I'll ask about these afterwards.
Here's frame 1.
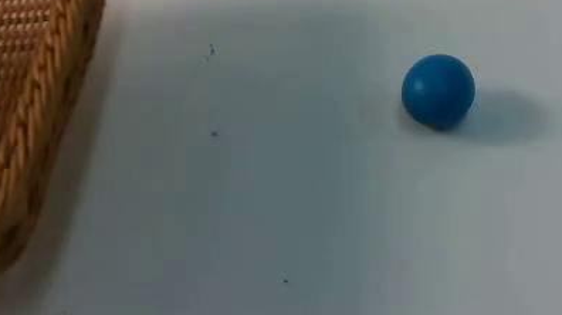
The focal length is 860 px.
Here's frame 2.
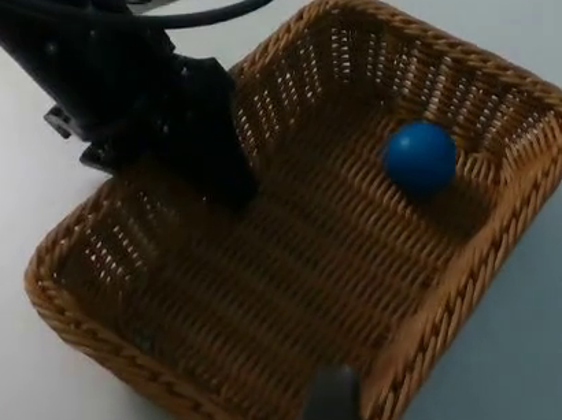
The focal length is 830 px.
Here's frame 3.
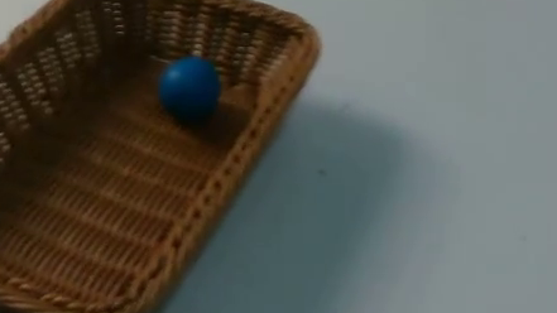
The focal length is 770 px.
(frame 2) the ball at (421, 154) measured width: 0.044 m.
